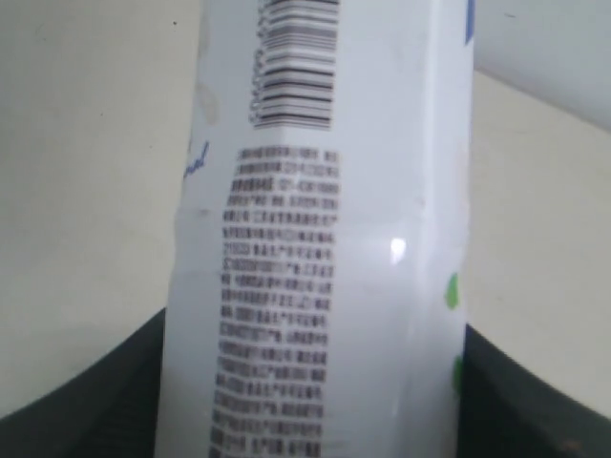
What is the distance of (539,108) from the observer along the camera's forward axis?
0.313 meters

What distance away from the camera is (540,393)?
73 mm

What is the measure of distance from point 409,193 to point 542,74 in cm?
29.0

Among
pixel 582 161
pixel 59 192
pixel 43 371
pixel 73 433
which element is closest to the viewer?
pixel 73 433

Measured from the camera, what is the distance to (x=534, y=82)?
319 mm

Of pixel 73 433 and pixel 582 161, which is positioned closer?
pixel 73 433

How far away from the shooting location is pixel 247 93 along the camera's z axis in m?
0.076

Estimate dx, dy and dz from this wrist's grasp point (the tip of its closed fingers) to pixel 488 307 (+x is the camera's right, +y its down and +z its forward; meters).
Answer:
(0.106, 0.023, 0.156)

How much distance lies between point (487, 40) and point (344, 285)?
0.948 ft

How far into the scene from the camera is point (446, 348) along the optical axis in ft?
0.252

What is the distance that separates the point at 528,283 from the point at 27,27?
13.60 inches

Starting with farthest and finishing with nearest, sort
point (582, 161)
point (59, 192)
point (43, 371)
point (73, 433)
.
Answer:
point (582, 161), point (59, 192), point (43, 371), point (73, 433)

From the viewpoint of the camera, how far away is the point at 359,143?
0.238 feet

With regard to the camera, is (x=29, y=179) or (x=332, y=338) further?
(x=29, y=179)

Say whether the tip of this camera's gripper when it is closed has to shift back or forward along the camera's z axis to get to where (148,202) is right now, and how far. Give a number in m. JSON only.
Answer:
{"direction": "forward", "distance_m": 0.156}

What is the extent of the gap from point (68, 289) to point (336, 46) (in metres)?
0.240

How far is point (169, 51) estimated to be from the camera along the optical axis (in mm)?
302

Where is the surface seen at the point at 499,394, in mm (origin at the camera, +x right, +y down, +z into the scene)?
(30, 28, 72)

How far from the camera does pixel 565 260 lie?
0.942ft

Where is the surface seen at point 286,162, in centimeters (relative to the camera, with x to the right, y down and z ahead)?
(-0.3, -0.7, 7.1)

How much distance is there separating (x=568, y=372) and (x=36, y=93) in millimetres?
352

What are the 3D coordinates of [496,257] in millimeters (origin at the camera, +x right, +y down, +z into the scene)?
(116, 28, 284)

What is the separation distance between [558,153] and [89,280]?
0.970 ft

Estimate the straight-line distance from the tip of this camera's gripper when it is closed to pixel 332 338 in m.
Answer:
0.054

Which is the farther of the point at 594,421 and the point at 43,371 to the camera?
the point at 43,371

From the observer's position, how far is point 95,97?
29.0 cm

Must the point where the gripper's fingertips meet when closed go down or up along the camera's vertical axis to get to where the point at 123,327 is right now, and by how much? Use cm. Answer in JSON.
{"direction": "down", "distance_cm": 3.0}
